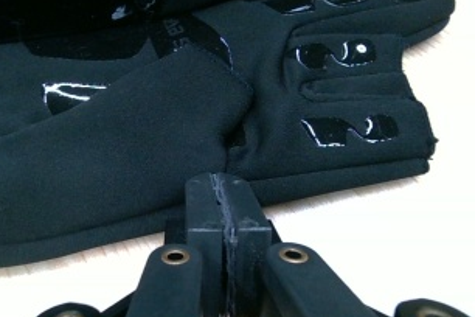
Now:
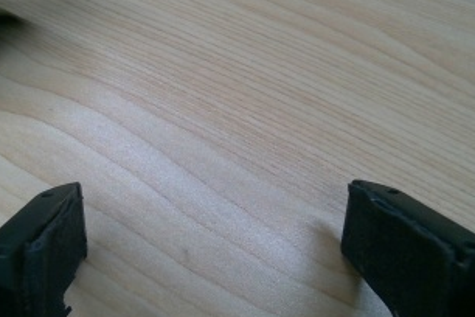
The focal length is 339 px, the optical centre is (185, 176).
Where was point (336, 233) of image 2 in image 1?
out of view
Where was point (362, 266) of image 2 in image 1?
on the gripper
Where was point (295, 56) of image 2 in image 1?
out of view
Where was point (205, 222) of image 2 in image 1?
out of view
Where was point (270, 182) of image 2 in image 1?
out of view
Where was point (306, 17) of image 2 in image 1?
out of view
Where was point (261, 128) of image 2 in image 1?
out of view
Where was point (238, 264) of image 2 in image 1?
out of view
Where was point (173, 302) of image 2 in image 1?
out of view
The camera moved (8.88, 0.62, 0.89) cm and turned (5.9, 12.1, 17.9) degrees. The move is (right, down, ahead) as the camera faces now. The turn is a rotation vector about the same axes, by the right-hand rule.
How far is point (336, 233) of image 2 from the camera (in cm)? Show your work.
Same point in image 1: out of view, so can't triangulate
Depth ≈ 10.6 cm
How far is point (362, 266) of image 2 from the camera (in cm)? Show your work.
Same point in image 1: it moves with the camera, so can't triangulate
Depth ≈ 8.4 cm
